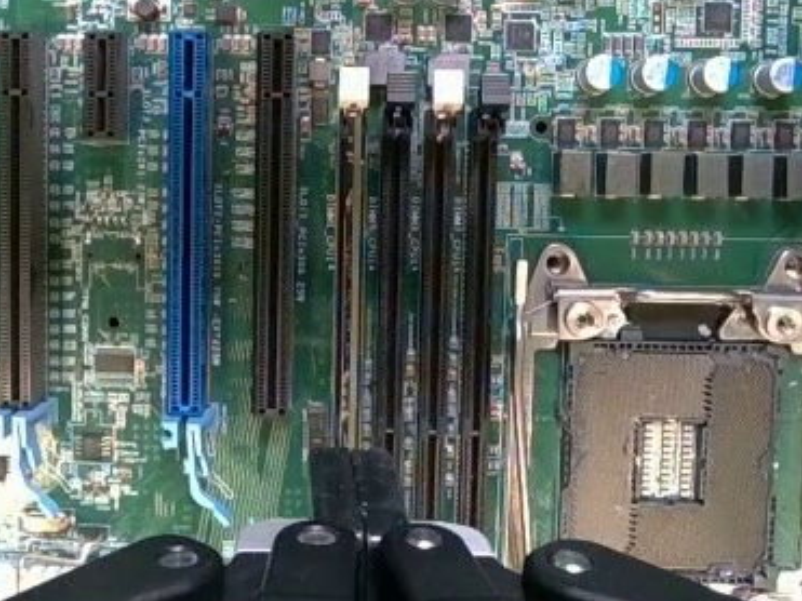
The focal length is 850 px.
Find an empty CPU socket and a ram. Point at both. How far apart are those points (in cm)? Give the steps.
Empty CPU socket: at (671, 450), depth ≈ 20.2 cm
Ram: at (353, 266), depth ≈ 20.3 cm
Difference across the image ≈ 8.8 cm
Depth difference = 20.3 - 20.2 = 0.1 cm
Straight-line distance = √(difference across the image² + depth difference²) = √(8.8² + 0.1²) = 8.8 cm
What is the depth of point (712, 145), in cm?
19.9
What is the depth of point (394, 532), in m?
0.115
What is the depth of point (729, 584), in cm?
20.2
